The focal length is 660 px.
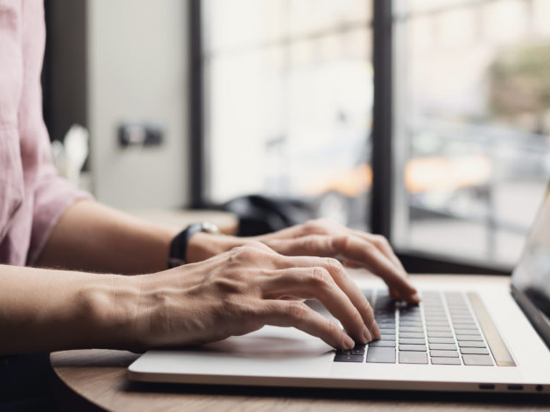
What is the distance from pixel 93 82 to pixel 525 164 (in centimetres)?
246

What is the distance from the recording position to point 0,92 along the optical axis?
87cm

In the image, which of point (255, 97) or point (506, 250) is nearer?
point (506, 250)

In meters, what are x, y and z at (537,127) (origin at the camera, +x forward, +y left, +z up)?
(2.77, -1.15, 0.35)

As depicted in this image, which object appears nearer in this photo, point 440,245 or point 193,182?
point 440,245

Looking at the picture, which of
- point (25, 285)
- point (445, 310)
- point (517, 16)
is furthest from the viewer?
point (517, 16)

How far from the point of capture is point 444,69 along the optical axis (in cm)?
300

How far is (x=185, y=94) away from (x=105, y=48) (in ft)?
1.81

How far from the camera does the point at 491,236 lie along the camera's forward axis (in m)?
3.08

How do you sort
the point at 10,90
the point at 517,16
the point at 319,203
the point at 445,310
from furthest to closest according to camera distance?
the point at 319,203 > the point at 517,16 > the point at 10,90 > the point at 445,310

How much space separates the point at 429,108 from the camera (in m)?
3.06

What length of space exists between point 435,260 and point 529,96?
82cm

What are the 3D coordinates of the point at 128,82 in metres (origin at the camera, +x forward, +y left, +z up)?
(4.02, 0.87, 0.74)

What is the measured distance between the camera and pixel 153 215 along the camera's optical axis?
268cm

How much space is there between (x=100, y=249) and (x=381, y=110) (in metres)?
2.12

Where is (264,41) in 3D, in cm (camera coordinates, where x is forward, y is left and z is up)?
(389, 6, 97)

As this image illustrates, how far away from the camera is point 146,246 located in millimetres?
886

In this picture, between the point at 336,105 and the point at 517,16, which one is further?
the point at 336,105

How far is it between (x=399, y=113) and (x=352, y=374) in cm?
252

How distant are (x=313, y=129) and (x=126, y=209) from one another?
1.26m

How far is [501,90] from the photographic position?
2.86 meters

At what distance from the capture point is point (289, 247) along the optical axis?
0.78 metres

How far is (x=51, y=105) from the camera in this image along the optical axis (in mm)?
4306
